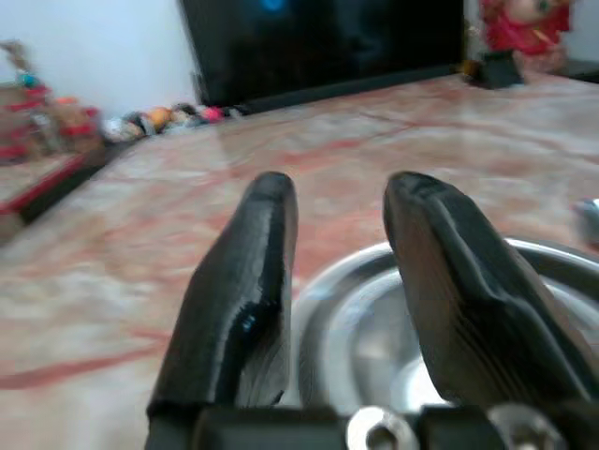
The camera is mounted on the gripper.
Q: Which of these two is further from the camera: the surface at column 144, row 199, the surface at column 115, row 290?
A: The surface at column 144, row 199
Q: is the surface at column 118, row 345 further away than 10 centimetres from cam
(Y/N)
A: Y
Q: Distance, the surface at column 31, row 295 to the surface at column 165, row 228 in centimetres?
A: About 12.5 centimetres
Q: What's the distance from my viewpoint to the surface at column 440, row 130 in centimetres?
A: About 52.0 centimetres
